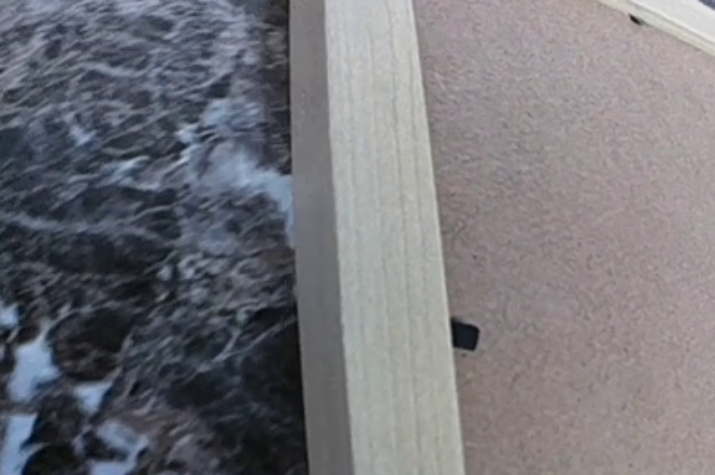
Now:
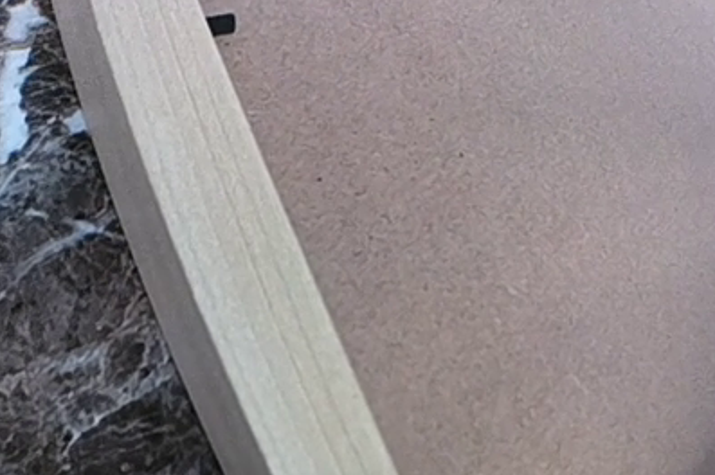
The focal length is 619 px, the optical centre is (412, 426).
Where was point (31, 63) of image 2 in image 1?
[34, 439]
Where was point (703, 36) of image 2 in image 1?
out of view
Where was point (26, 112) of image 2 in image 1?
out of view
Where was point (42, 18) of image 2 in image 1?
[52, 371]
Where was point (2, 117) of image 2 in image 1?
out of view
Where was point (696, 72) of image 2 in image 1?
out of view
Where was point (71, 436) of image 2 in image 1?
out of view
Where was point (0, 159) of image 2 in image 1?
out of view
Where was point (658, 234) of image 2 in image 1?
out of view
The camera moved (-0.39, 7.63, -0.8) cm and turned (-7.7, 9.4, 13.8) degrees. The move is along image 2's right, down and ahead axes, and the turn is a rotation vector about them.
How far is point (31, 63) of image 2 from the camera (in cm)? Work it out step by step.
Same point in image 1: (34, 439)
Lens distortion: too large to triangulate
Depth by eye ≈ 8.7 cm
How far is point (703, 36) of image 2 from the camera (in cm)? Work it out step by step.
Same point in image 1: out of view, so can't triangulate
Depth by eye ≈ 19.6 cm
